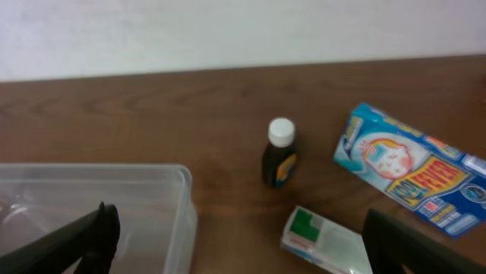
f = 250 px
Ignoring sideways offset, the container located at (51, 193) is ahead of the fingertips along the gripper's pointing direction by 22.0 centimetres.
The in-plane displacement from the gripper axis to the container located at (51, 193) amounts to 28.3 centimetres to the left and 15.7 centimetres down.
